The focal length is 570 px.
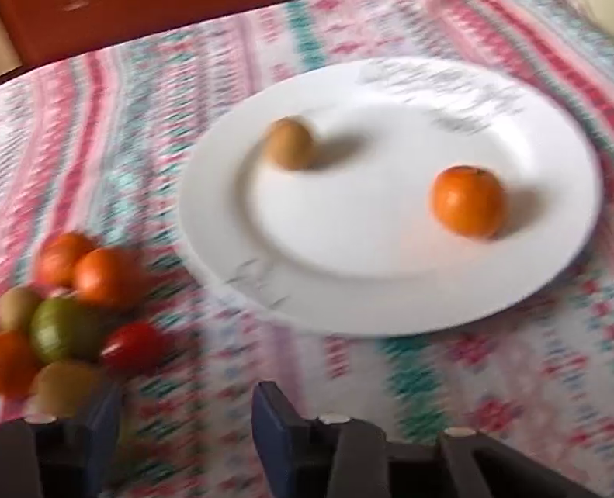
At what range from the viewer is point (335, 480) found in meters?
0.078

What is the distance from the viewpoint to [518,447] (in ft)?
0.569

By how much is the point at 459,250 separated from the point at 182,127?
193mm

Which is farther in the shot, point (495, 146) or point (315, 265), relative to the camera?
point (495, 146)

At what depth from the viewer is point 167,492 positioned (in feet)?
0.591

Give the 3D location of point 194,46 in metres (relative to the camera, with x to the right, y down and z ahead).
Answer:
(-0.082, -0.157, 0.420)

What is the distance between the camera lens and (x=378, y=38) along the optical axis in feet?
1.292

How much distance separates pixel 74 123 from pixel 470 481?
0.391 meters

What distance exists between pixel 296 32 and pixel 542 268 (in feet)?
0.926

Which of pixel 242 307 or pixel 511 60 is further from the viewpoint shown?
pixel 511 60

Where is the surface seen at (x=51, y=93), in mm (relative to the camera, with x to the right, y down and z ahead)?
(-199, -127, 417)

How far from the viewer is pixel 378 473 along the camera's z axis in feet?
0.263

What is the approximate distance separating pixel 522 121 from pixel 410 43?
0.426 ft

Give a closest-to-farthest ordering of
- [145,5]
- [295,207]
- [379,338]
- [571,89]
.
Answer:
[379,338] → [295,207] → [571,89] → [145,5]

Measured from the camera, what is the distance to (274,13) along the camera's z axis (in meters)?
0.422

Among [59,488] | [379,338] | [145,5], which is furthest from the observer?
[145,5]

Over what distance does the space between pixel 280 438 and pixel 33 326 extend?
0.165 meters

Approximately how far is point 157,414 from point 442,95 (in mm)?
231

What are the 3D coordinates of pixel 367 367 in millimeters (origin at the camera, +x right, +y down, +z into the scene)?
(23, 42, 206)

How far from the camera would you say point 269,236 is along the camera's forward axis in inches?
10.30

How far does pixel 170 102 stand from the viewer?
0.375 meters

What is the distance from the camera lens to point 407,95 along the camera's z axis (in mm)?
326

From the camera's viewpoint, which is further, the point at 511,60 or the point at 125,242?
the point at 511,60
